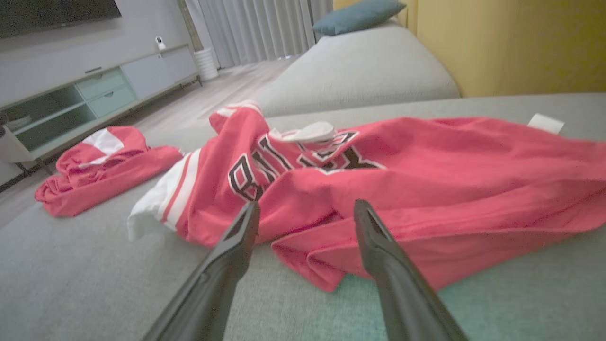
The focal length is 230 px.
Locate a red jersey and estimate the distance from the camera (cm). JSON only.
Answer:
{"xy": [450, 161], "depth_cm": 21.2}

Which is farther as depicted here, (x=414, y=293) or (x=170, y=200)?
(x=170, y=200)

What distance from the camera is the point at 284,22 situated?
3.289 metres

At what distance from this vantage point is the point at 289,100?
618 millimetres

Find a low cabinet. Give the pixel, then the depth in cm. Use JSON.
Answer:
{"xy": [94, 94], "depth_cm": 183.6}

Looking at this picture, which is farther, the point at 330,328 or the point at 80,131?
the point at 80,131

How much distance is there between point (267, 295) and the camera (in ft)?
0.525

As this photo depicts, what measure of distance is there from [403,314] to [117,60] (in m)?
3.292

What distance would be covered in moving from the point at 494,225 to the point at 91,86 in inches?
103.15

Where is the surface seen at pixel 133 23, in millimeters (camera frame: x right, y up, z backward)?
(-1866, 1821, -2457)

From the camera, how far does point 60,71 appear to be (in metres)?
1.878

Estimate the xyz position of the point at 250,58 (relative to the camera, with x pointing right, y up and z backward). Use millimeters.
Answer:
(-843, 2102, -3705)

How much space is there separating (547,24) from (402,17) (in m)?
1.510

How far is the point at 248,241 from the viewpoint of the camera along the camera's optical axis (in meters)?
0.093

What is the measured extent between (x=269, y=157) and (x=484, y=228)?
0.551ft

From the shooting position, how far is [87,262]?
0.227m

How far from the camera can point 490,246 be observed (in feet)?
0.436

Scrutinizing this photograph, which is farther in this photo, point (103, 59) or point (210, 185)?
point (103, 59)

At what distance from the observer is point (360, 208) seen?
10.1 cm
